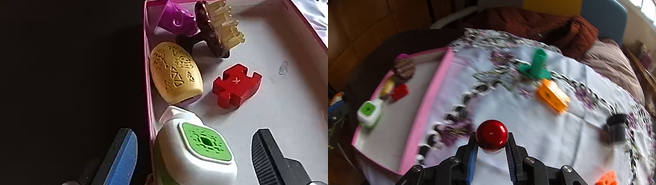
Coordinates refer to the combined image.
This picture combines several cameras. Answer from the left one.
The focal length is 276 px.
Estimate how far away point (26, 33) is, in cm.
32.0
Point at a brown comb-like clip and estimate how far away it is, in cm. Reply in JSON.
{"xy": [215, 28], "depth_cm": 26.4}
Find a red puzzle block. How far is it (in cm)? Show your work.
Location: (236, 84)
Opposite edges: (223, 71), (247, 99)
Size in the image = √((247 − 223)² + (99 − 71)²) = 37 px
Physical size ≈ 3.6 cm
Distance = focal length × physical size / size in the image = 276 × 3.6 / 37 = 26.9 cm
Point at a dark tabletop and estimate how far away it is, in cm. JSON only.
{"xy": [20, 40], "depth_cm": 31.1}
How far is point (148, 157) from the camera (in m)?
0.214
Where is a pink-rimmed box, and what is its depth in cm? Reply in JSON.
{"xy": [319, 99], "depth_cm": 25.9}
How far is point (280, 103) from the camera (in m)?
0.256
